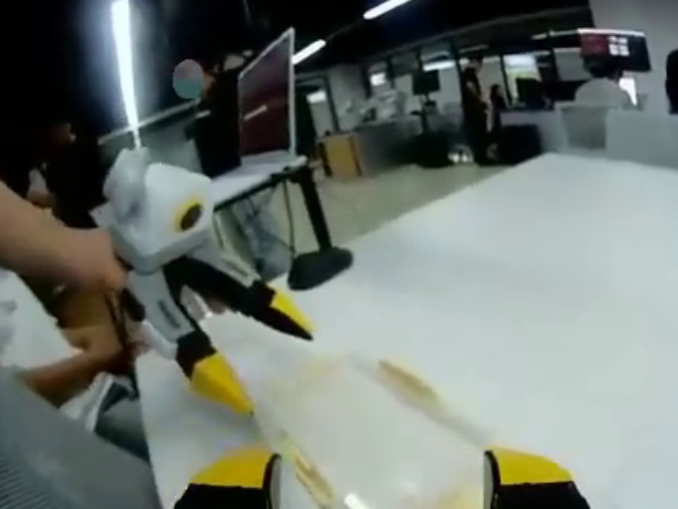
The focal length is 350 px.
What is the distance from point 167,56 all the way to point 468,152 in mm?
4006

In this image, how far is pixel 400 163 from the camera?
476.8cm

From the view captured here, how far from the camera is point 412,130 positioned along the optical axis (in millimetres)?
4632

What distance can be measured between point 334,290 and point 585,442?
0.339m

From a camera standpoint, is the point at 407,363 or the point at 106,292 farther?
the point at 407,363

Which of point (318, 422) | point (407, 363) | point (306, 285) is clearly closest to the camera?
point (318, 422)

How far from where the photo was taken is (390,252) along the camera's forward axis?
0.513 metres

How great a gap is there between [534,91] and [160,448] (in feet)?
15.064

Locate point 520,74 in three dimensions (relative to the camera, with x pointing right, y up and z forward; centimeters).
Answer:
(214.3, 228.9, 346.7)

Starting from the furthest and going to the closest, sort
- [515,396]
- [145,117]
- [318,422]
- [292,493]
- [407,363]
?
[145,117]
[407,363]
[318,422]
[515,396]
[292,493]

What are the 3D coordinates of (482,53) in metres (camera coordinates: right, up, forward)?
(1.735, 2.629, 3.652)

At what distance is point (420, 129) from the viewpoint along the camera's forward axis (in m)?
4.560

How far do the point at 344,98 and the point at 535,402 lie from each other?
5.320 metres

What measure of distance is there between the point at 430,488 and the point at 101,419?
60.5cm

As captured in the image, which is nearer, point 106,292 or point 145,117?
point 106,292

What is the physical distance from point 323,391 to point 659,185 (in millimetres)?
803

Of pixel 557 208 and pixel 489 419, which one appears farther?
pixel 557 208

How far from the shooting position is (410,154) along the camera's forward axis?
187.96 inches

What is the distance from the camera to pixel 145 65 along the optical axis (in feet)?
10.875

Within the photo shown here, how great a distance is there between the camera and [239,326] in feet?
1.402

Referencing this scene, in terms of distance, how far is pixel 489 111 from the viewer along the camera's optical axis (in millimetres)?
3621

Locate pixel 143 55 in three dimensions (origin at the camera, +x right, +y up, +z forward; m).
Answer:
(-2.327, 2.368, 3.128)

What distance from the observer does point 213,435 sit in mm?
259
